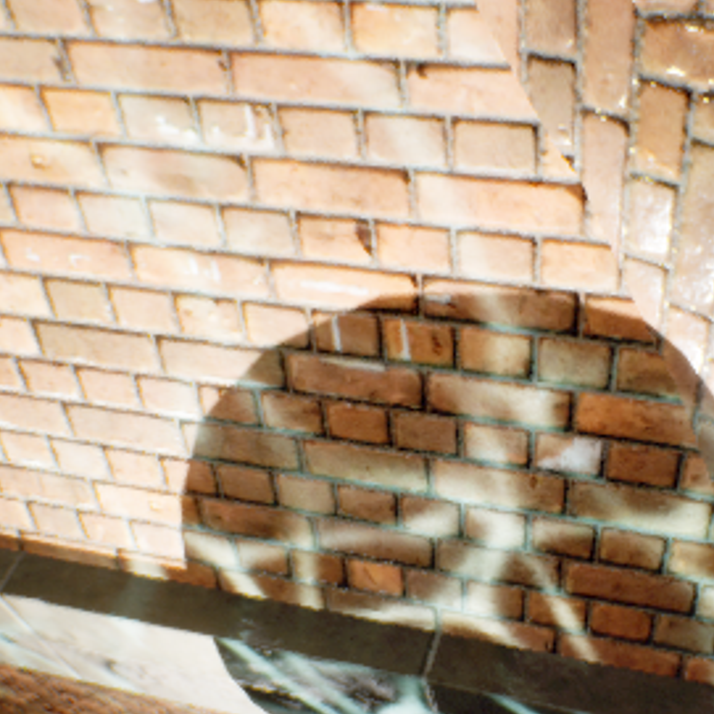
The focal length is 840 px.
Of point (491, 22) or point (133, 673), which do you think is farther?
point (133, 673)

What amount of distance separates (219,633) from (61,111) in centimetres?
131

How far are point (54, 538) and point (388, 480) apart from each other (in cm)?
111

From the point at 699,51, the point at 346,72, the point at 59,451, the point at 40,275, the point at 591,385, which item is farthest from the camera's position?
the point at 59,451

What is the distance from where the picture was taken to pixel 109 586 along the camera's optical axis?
96.7 inches

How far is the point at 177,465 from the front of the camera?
2.17 metres

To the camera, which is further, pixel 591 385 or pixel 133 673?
pixel 133 673

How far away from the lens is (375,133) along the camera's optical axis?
151cm

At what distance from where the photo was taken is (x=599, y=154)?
1.35 meters

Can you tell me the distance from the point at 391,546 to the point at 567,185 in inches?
40.1

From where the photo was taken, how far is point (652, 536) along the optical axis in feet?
5.70

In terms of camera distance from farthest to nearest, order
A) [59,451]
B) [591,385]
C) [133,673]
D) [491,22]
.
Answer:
1. [133,673]
2. [59,451]
3. [591,385]
4. [491,22]

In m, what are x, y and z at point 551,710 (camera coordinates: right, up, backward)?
(0.48, -0.87, -1.95)

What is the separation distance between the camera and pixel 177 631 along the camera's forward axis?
7.57ft

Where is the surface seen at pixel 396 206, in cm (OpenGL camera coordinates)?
(8, 26, -157)

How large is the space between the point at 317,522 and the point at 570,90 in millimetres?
1213

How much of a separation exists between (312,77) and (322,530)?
108 centimetres

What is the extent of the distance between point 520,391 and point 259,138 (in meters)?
0.67

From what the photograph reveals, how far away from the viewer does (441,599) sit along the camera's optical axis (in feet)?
6.83

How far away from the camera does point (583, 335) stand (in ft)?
5.12

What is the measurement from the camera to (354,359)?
1795mm

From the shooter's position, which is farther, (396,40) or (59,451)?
(59,451)

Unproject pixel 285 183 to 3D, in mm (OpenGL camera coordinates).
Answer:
(-114, 307, -1632)
